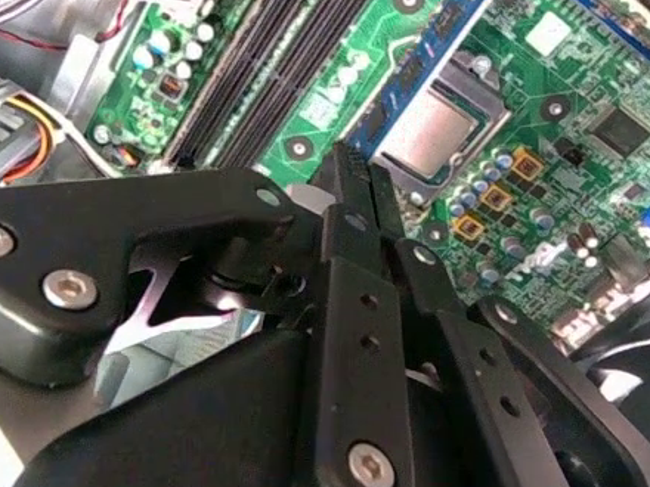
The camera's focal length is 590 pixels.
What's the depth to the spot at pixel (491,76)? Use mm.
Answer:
around 228 millimeters
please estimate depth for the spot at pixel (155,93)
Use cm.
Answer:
around 23.7 centimeters
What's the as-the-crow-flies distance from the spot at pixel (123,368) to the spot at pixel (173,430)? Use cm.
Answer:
around 27.0 centimeters
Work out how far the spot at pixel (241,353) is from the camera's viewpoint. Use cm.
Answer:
around 8.3 centimeters
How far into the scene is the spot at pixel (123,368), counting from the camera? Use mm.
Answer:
around 316 millimeters
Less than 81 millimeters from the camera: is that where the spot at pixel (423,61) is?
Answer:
no
